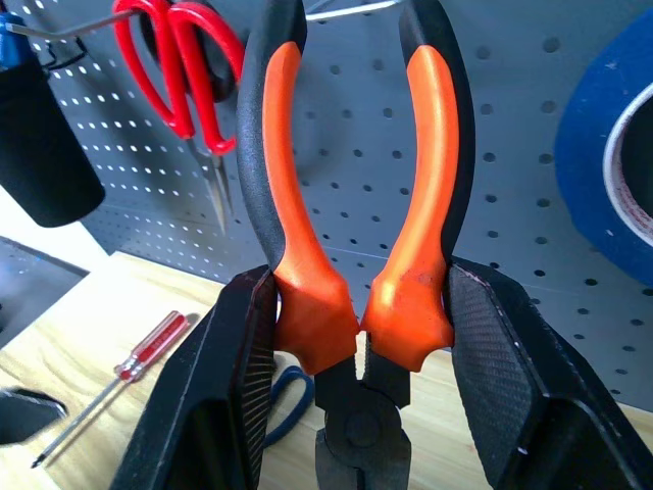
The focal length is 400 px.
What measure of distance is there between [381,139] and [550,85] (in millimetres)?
88

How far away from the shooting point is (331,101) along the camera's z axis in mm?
225

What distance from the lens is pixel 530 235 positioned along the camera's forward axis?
0.700 ft

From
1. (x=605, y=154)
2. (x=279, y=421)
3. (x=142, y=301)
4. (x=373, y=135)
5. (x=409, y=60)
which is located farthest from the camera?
(x=142, y=301)

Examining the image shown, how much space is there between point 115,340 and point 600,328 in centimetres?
46.8

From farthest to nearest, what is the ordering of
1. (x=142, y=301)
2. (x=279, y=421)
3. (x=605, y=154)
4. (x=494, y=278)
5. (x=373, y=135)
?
(x=142, y=301), (x=279, y=421), (x=373, y=135), (x=605, y=154), (x=494, y=278)

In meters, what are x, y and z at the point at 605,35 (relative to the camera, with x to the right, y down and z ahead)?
(0.102, -0.075, 0.142)

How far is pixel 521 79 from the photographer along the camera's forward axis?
16.6 cm

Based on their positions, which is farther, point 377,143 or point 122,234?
point 122,234

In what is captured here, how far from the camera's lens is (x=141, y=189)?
1.411 ft

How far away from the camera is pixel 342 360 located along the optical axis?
0.290ft

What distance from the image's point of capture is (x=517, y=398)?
6.3 cm

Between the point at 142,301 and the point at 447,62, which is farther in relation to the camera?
the point at 142,301

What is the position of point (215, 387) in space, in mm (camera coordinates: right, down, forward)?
(-16, 22, 60)

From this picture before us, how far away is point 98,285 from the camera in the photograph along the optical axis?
1.822 feet

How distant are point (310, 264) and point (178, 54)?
0.632ft

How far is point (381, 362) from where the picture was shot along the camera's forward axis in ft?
0.291

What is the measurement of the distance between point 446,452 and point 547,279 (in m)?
0.137

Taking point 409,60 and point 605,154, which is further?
point 605,154

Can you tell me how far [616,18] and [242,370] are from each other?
168 millimetres

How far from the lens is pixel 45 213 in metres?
0.316

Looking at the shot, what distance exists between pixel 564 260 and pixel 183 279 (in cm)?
41.6

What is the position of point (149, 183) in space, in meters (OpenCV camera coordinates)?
(-0.176, -0.063, 0.409)
